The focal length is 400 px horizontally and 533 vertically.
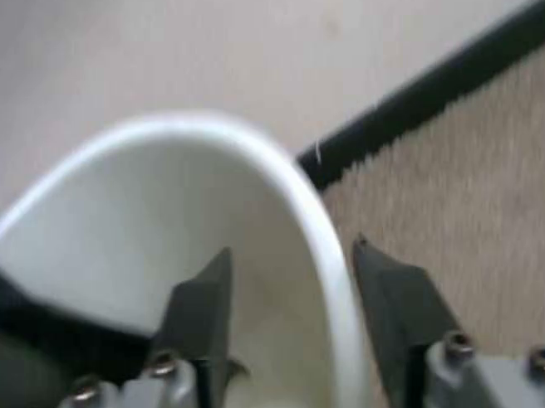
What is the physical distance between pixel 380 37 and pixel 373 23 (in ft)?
0.058

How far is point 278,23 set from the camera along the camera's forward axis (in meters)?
0.435

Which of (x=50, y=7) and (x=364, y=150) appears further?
(x=364, y=150)

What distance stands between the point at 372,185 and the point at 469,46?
0.599ft

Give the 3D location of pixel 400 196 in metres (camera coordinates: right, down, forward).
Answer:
(0.148, -0.006, 0.473)

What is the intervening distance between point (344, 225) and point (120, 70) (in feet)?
0.907

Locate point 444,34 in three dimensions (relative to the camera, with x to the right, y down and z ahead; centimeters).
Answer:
(20.6, -15.3, 50.1)

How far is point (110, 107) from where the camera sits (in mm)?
424

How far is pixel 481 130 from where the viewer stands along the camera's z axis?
0.473 metres

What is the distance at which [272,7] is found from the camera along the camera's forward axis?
42.5 centimetres

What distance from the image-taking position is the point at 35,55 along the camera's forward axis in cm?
37.7

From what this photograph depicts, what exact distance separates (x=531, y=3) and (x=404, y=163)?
0.725 feet

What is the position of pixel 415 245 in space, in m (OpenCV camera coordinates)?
(0.153, 0.034, 0.435)

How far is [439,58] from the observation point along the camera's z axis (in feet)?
1.698

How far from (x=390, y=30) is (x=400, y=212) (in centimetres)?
15.8

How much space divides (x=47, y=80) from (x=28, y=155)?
2.80 inches

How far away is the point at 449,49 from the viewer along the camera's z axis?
51.5 cm

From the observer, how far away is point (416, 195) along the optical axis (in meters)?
0.466

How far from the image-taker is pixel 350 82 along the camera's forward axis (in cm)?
49.8
